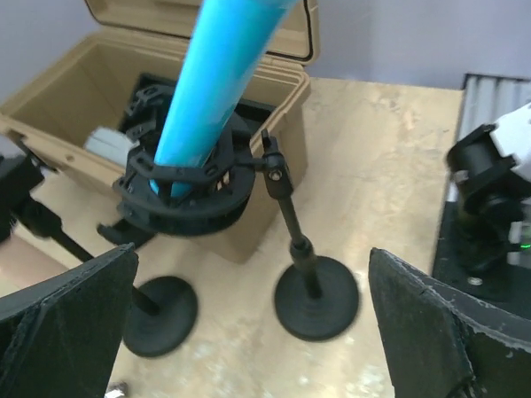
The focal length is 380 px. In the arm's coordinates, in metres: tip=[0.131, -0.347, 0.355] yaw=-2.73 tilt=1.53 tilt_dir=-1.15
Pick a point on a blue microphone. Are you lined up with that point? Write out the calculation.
Blue microphone: at (221, 66)
Spot straight below the gripper: below the picture
Error right in the picture ≈ -0.009 m
Error up in the picture ≈ 0.082 m
Picture right, in the arm's axes = (cos(yaw), sin(yaw)) = (cos(-2.73), sin(-2.73)) = (-0.916, -0.400)
Picture up, in the arm's axes = (-sin(yaw), cos(yaw)) = (0.400, -0.916)
Move = error right × picture right + error up × picture up = -0.009 × (-0.916, -0.400) + 0.082 × (0.400, -0.916) = (0.041, -0.072) m
Target = tip + move = (0.131, -0.347) + (0.041, -0.072) = (0.172, -0.419) m
Distance to move = √(0.041² + (-0.072)²) = 0.083 m
Lined up (within 0.02 m)? 0.083 ≥ 0.02, so no
